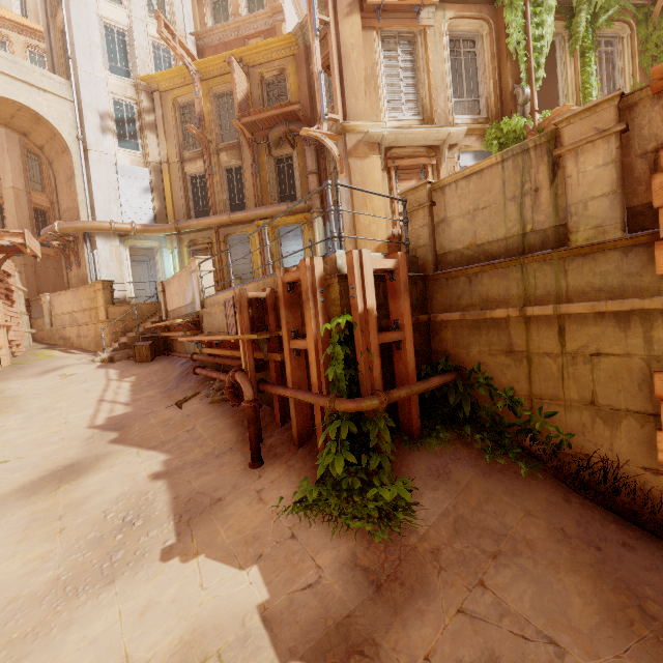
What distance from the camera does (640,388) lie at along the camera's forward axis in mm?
3553

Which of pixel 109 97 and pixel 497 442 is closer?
pixel 497 442

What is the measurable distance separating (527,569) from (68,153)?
22642 mm

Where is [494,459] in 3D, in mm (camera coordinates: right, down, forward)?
(2178, 1708, 4426)

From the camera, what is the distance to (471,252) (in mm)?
4980

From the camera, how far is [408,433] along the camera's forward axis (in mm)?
4781

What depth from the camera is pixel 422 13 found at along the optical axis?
33.6 ft

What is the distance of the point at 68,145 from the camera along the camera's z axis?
16188mm

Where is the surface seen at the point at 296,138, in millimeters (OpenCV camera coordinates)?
(-1786, -9944, 17062)

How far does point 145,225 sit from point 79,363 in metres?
8.43

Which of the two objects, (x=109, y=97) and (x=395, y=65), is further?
(x=109, y=97)

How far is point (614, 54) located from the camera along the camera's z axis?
11.6 meters

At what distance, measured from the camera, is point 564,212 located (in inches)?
158

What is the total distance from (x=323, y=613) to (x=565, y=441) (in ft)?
11.3

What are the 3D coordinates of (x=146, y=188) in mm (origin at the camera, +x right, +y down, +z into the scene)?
(-10102, -7838, 18109)

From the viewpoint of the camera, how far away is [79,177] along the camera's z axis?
16.5 m

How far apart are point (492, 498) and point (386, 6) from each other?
13358mm

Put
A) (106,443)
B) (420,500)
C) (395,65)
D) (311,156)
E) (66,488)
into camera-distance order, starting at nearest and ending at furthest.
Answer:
(420,500)
(66,488)
(106,443)
(395,65)
(311,156)

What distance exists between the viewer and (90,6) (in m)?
16.8

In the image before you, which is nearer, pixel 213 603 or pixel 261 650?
pixel 261 650

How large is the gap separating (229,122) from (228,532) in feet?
66.7

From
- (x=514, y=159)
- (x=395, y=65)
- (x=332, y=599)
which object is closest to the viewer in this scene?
(x=332, y=599)

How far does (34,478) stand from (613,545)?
7951 mm
